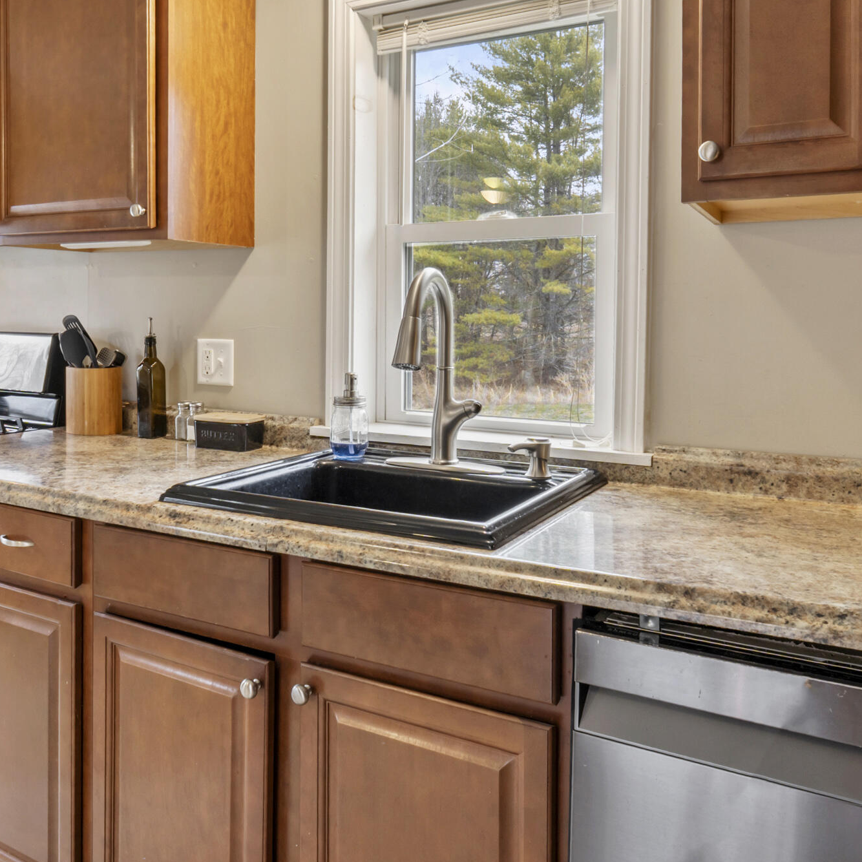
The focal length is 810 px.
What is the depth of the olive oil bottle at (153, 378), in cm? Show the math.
Edge pixels: (151, 318), (153, 437)
Physical size ≈ 32.2 cm
Size in the image = √((153 - 151)² + (437 - 318)²) = 119 px
Distance = focal length × physical size / size in the image = 810 × 32.2 / 119 = 219.2 cm
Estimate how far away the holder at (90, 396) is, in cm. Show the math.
Edge pixels: (94, 367), (94, 435)
Physical size ≈ 18.9 cm
Size in the image = 435 - 367 = 68 px
Distance = focal length × physical size / size in the image = 810 × 18.9 / 68 = 225.1 cm
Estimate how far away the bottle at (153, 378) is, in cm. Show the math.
Edge pixels: (150, 319), (152, 438)
Physical size ≈ 32.3 cm
Size in the image = √((152 - 150)² + (438 - 319)²) = 119 px
Distance = focal length × physical size / size in the image = 810 × 32.3 / 119 = 219.9 cm
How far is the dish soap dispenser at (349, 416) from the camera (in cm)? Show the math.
Edge pixels: (349, 372), (348, 461)
Physical size ≈ 20.2 cm
Size in the image = √((349 - 348)² + (461 - 372)²) = 89 px
Distance = focal length × physical size / size in the image = 810 × 20.2 / 89 = 183.8 cm
